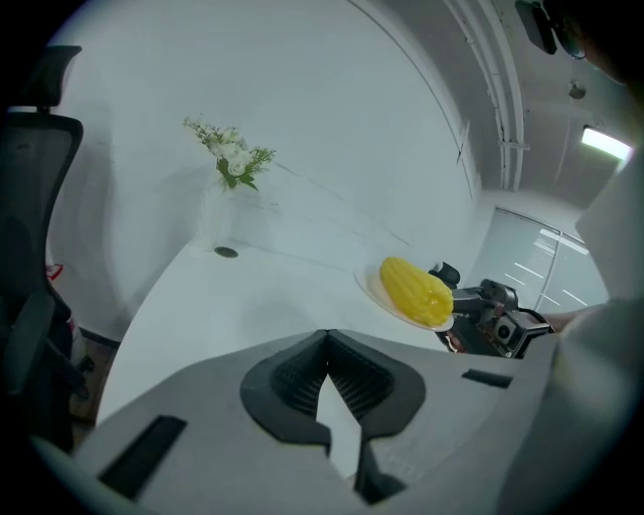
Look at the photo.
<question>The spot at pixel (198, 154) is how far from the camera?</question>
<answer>Approximately 34.4 cm.</answer>
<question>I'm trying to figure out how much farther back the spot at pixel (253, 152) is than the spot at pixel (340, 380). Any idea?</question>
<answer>Approximately 24.5 cm.</answer>
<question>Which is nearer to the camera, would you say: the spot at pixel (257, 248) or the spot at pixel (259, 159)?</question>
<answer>The spot at pixel (259, 159).</answer>
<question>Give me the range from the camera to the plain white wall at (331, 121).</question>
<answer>Approximately 50.1 cm.</answer>
